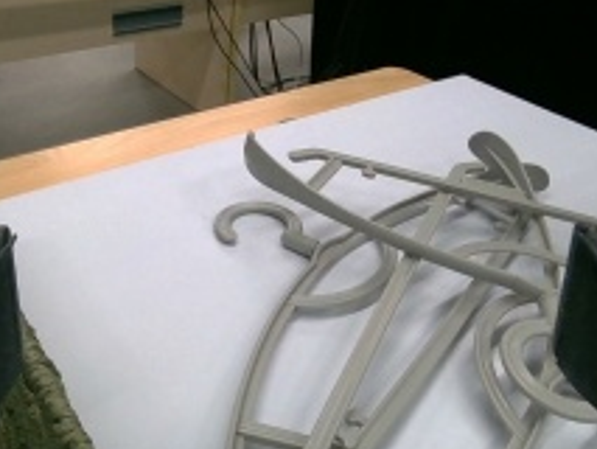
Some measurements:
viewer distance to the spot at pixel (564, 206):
0.54 metres
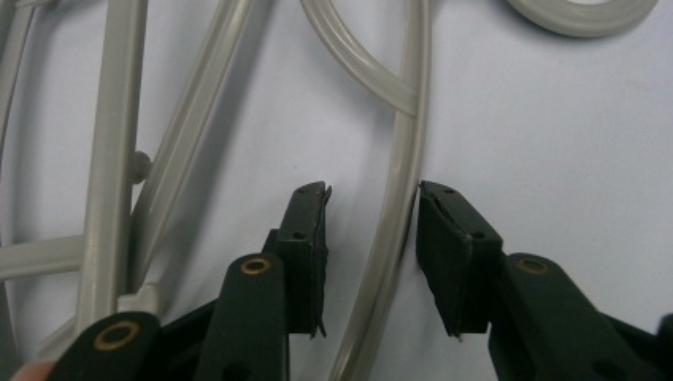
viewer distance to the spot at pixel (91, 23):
0.14 metres
